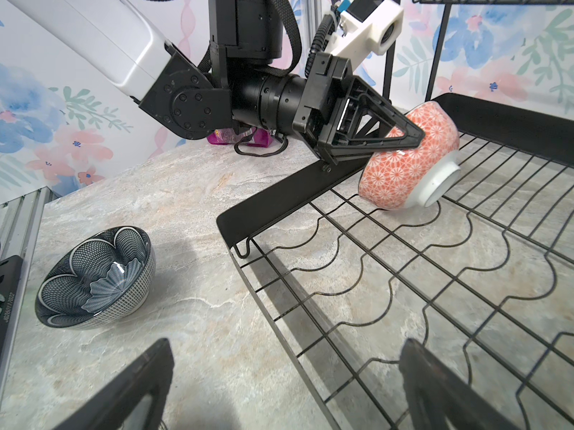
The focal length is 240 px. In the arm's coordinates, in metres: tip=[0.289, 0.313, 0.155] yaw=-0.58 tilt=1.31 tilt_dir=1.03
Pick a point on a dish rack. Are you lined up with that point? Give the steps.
Dish rack: at (506, 273)
Where the gripper would land if lowered vertically: (312, 427)
Error right in the image: about 0.199 m
Error up in the image: about 0.107 m
Image right, in the arm's axes = (cos(yaw), sin(yaw)) = (cos(-0.58), sin(-0.58)) = (0.836, -0.548)
Image up, in the arm's axes = (-sin(yaw), cos(yaw)) = (0.548, 0.836)
Move = error right * image right + error up * image up = 0.199 * (0.836, -0.548) + 0.107 * (0.548, 0.836) = (0.225, -0.020) m
New position = tip + move = (0.289, 0.313) + (0.225, -0.020) = (0.514, 0.293) m
Length of the move = sqrt(0.225^2 + (-0.020)^2) = 0.226 m
Lined up (within 0.02 m)? 0.226 >= 0.02, so no
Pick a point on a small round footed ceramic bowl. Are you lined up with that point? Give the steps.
Small round footed ceramic bowl: at (405, 178)
Where the gripper would land if lowered vertically: (312, 427)
Error right in the image: about 0.103 m
Error up in the image: about 0.156 m
Image right, in the arm's axes = (cos(yaw), sin(yaw)) = (cos(-0.58), sin(-0.58)) = (0.836, -0.548)
Image up, in the arm's axes = (-sin(yaw), cos(yaw)) = (0.548, 0.836)
Move = error right * image right + error up * image up = 0.103 * (0.836, -0.548) + 0.156 * (0.548, 0.836) = (0.172, 0.074) m
New position = tip + move = (0.289, 0.313) + (0.172, 0.074) = (0.461, 0.387) m
Length of the move = sqrt(0.172^2 + 0.074^2) = 0.187 m
Lined up (within 0.02 m)? 0.187 >= 0.02, so no
